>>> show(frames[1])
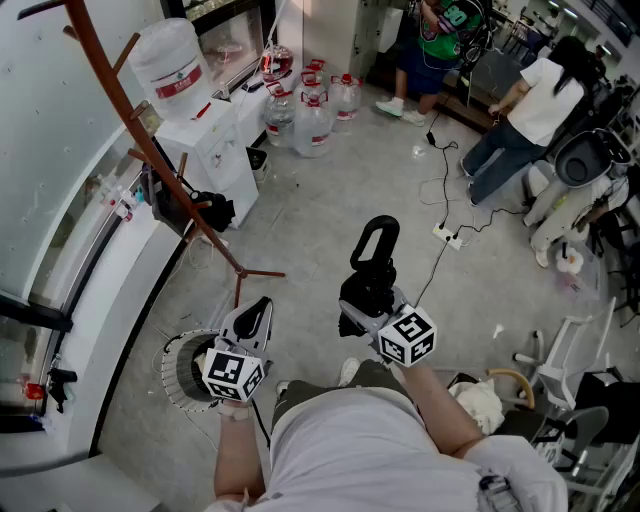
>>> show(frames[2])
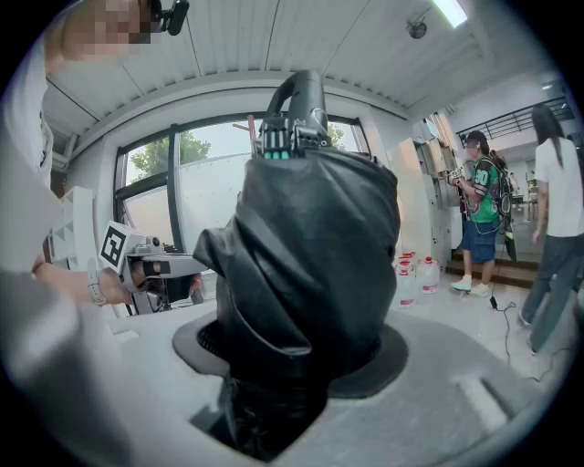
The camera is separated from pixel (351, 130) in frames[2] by one hundred eighty-one centimetres.
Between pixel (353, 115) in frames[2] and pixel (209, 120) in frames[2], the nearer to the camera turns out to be pixel (209, 120) in frames[2].
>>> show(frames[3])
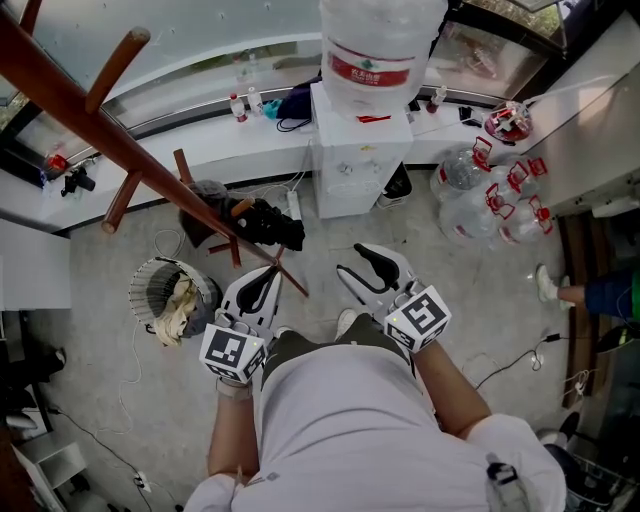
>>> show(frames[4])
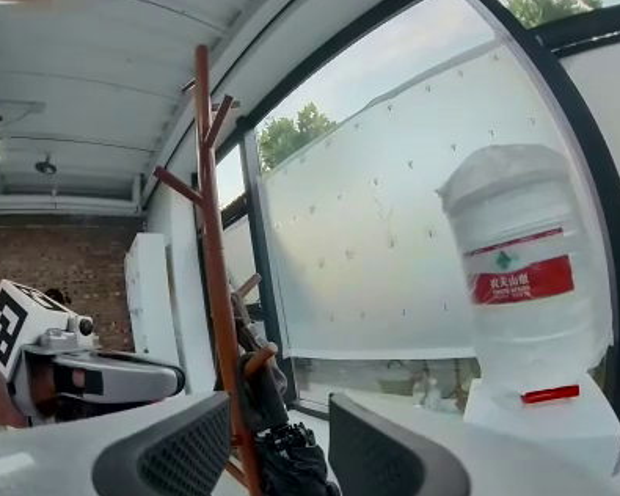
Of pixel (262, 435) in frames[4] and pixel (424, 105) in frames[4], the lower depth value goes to pixel (262, 435) in frames[4].
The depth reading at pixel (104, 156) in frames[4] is one hundred ninety-three centimetres.
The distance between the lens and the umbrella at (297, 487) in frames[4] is twenty-three centimetres.
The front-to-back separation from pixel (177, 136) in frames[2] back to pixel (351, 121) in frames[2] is fifty-four centimetres.
